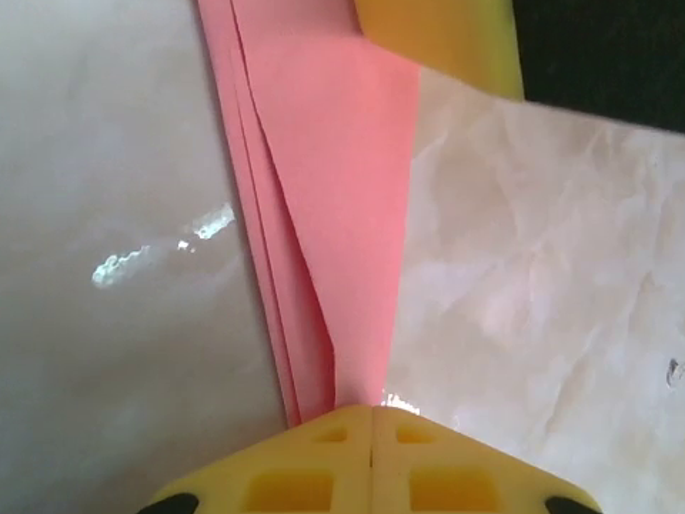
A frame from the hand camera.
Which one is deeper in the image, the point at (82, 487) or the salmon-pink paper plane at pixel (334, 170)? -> the salmon-pink paper plane at pixel (334, 170)
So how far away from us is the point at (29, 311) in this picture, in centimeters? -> 7.2 centimeters
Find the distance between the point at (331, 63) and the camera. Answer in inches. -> 3.8 inches
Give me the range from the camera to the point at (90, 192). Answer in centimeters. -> 7.6 centimeters
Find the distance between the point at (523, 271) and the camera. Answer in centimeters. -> 12.2 centimeters
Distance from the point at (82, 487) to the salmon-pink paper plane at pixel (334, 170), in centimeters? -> 5.9 centimeters
